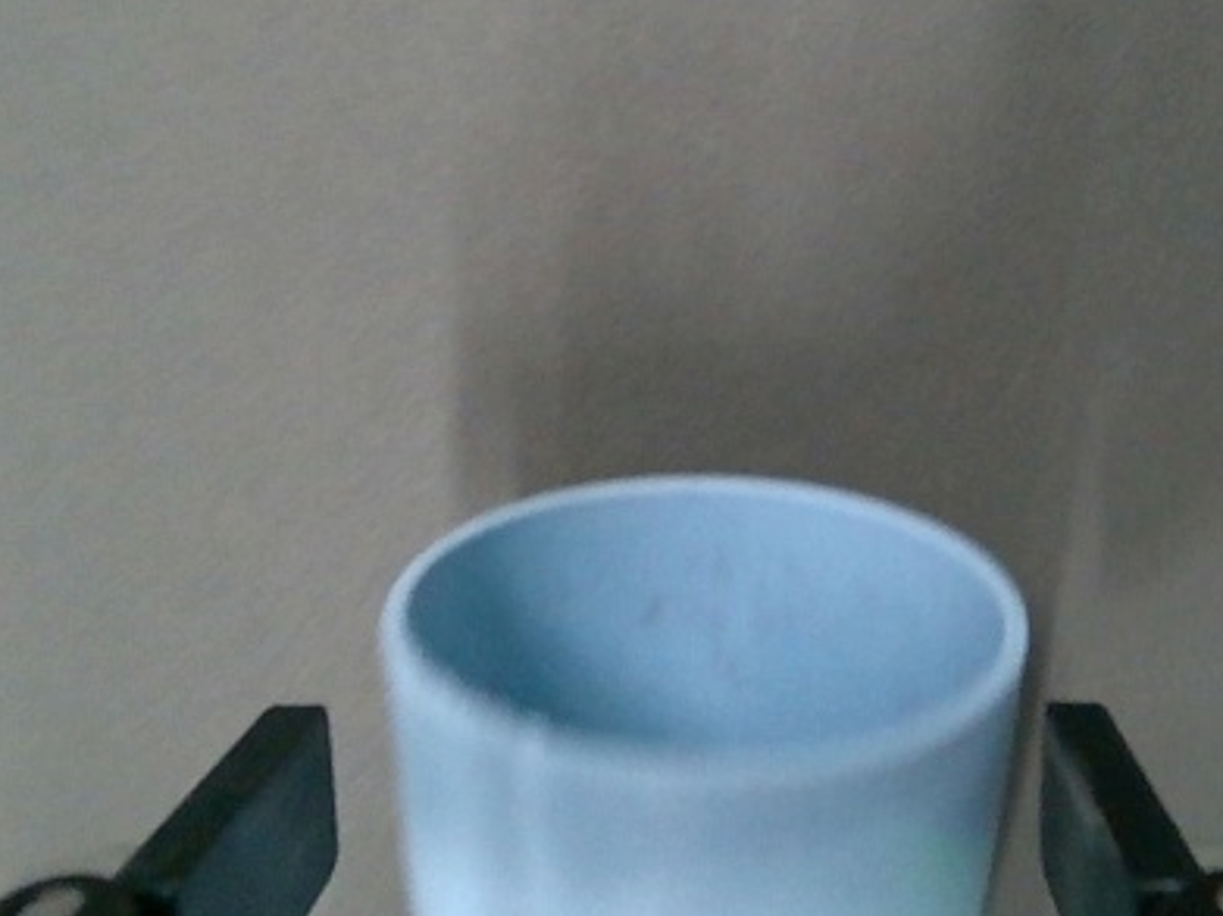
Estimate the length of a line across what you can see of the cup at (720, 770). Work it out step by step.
Physical size ~ 7.3 cm
Edges: (398, 770), (1005, 770)
Apparent size = 1005 - 398 = 607 px
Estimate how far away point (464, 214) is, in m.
0.188
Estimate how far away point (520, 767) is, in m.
0.122
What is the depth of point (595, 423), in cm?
19.0
